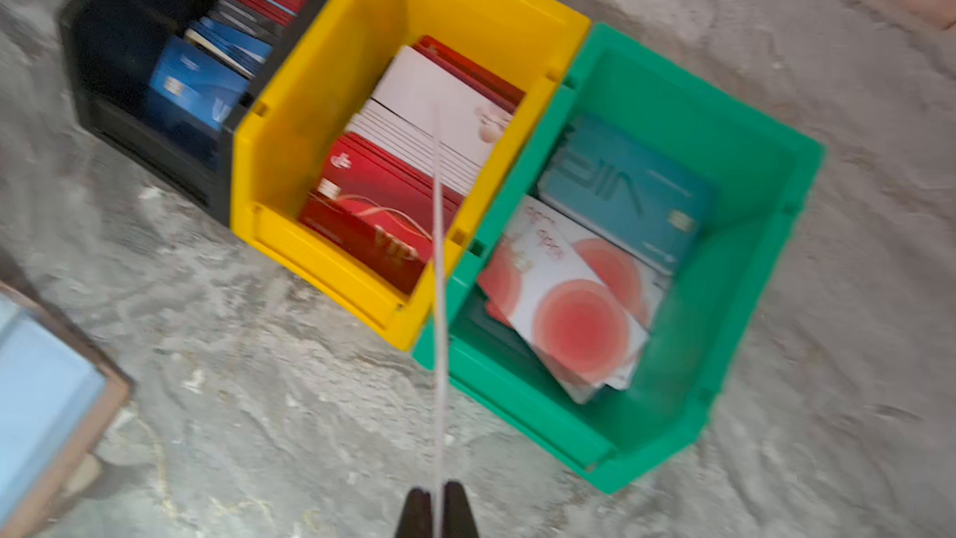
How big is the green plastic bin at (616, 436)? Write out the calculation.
Actual span: about 18.1 cm
Opposite edges: (530, 436), (721, 91)
Span in the image = sqrt((721 - 530)^2 + (436 - 91)^2) = 394 px
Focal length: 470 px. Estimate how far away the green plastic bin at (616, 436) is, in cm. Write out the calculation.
Depth = focal length * actual span / span in the image = 470 * 18.1 / 394 = 21.6 cm
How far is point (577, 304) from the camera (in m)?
0.262
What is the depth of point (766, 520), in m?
0.257
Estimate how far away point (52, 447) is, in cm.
26.8
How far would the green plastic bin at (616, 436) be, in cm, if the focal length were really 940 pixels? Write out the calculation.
Depth = focal length * actual span / span in the image = 940 * 18.1 / 394 = 43.2 cm
